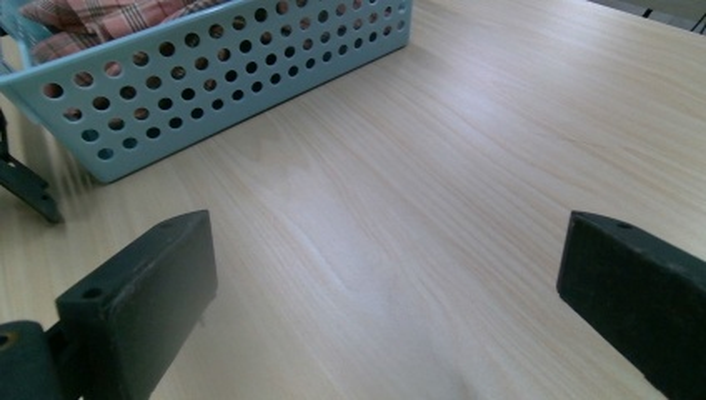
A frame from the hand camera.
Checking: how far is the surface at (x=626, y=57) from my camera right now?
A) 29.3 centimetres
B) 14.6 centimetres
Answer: A)
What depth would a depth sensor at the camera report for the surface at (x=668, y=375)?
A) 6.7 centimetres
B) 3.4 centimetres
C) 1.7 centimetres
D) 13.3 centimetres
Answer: A)
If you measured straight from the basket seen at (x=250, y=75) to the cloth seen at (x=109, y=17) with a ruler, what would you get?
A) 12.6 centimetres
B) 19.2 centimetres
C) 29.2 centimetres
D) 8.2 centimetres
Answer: D)
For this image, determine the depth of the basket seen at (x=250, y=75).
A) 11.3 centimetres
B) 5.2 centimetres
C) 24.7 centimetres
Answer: C)
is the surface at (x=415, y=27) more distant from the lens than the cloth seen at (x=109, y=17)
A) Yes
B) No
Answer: A)
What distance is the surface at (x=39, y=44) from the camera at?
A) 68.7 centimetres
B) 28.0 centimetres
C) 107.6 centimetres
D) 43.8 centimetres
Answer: B)
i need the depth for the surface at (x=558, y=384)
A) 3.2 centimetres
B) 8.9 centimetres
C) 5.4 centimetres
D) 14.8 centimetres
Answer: D)
